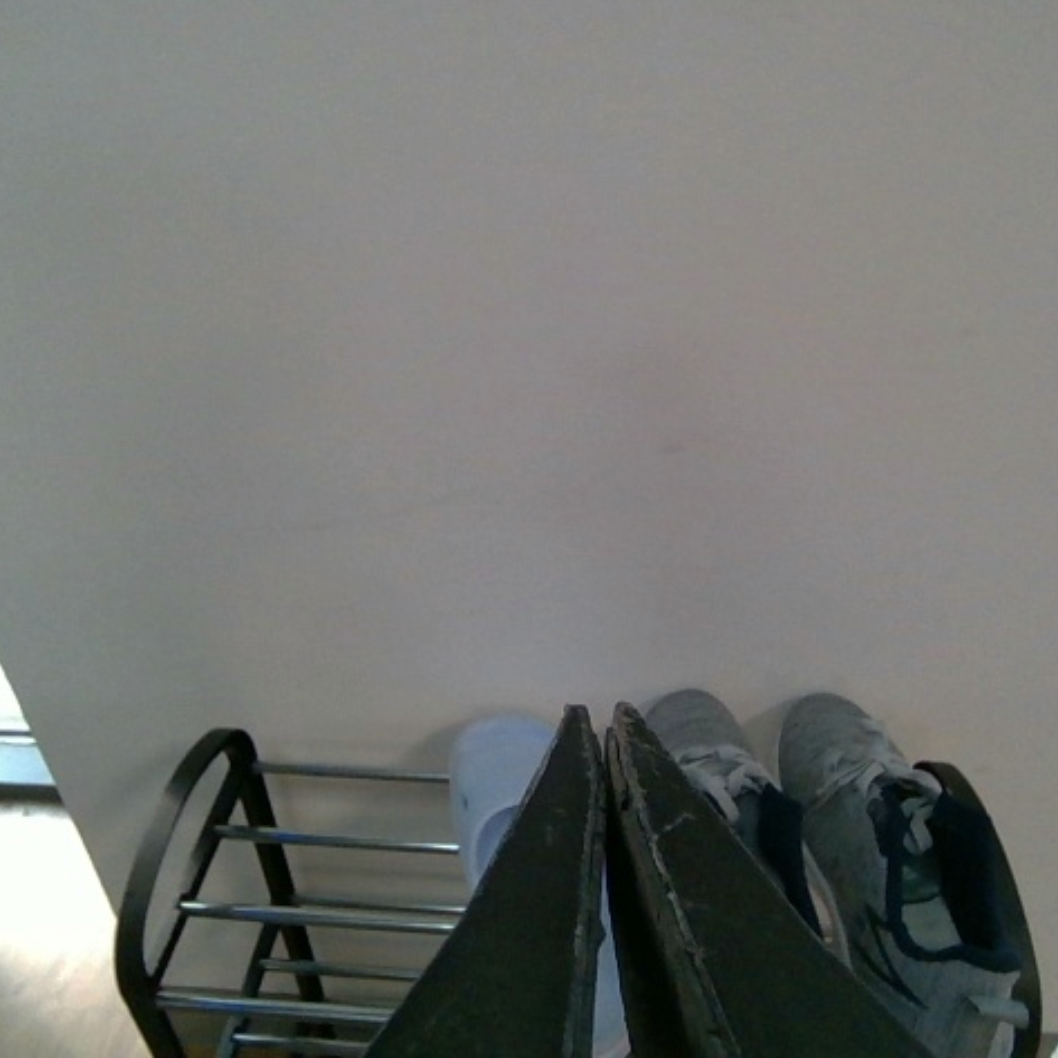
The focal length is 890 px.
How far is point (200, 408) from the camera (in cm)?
53.6
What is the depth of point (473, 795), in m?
0.57
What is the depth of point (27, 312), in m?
0.51
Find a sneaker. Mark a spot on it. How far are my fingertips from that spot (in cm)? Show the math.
Where the fingertips would meet: pixel (600, 731), depth ≈ 10.0 cm
Sneaker: pixel (900, 846), depth ≈ 47.8 cm
Forward = object depth - fingertip depth = 47.8 - 10.0 = 37.8 cm
Right of the fingertips ≈ 19.2 cm
Down from the fingertips ≈ 14.8 cm
Distance = √(forward² + right² + down²) = √(37.8² + 19.2² + 14.8²) = 44.9 cm
